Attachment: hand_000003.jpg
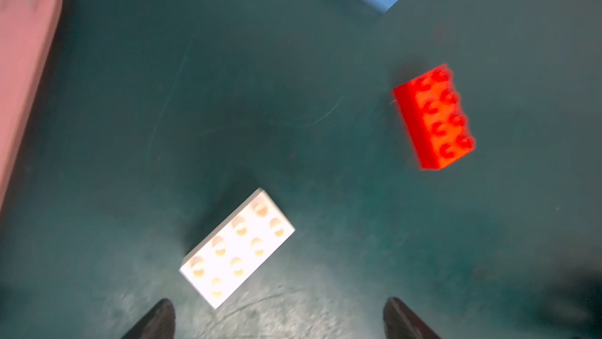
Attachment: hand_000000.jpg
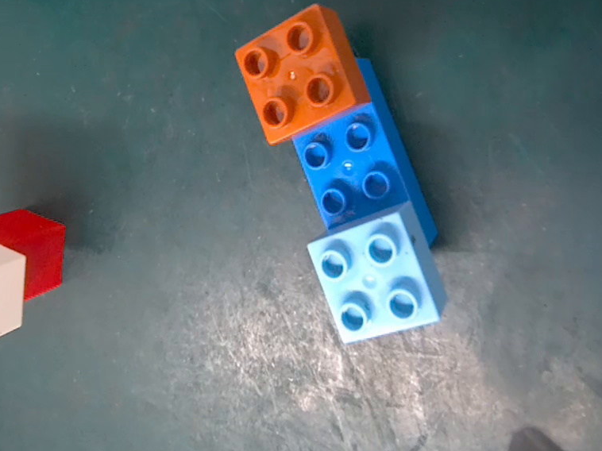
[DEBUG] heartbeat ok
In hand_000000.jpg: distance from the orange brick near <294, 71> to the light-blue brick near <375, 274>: 2.5 inches.
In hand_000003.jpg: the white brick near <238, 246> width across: 1.3 inches.
